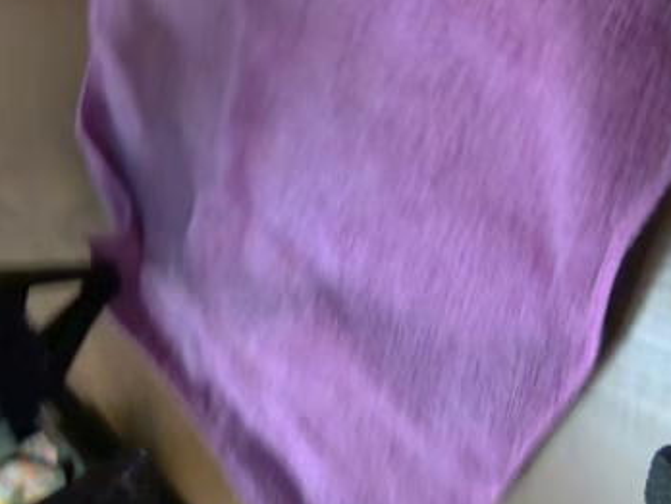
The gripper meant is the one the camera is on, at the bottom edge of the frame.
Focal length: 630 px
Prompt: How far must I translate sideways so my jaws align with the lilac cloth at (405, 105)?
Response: right by 0.003 meters

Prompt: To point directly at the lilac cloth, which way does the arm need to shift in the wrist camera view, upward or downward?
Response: up

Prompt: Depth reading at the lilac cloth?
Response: around 0.177 meters

